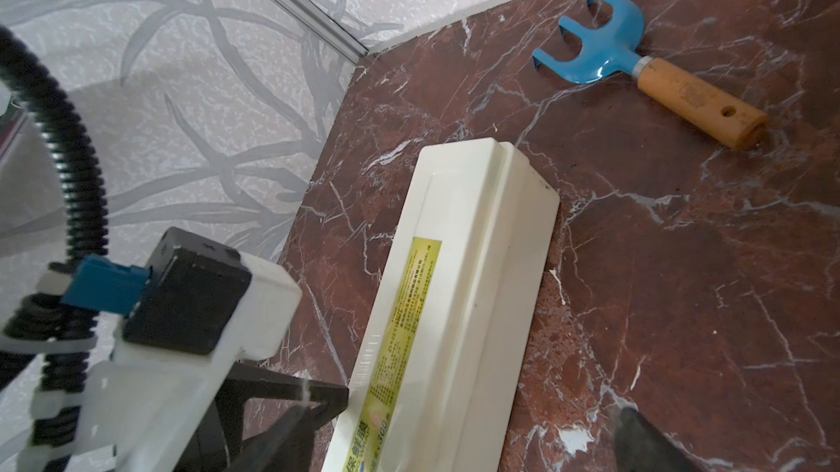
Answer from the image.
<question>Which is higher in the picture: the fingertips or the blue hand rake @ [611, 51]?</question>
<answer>The blue hand rake @ [611, 51].</answer>
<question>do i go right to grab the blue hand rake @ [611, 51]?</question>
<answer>Yes.</answer>
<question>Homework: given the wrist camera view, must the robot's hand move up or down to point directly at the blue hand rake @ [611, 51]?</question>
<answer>Up.</answer>
